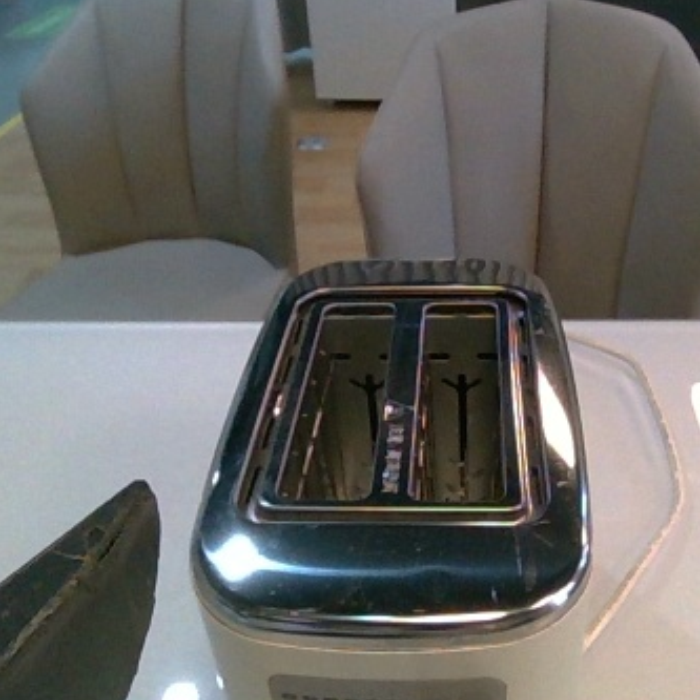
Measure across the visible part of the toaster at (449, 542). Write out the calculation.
Actual size ~ 14.3 cm
Opposite edges: (192, 542), (589, 542)
Size in the image = 589 - 192 = 397 px
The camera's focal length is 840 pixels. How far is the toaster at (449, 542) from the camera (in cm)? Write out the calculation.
Depth = focal length * actual size / size in the image = 840 * 14.3 / 397 = 30.3 cm
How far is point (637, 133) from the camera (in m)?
1.089
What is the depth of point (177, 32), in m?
1.354
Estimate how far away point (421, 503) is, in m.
0.314
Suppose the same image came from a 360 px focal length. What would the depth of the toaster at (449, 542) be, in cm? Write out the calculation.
Depth = focal length * actual size / size in the image = 360 * 14.3 / 397 = 13.0 cm
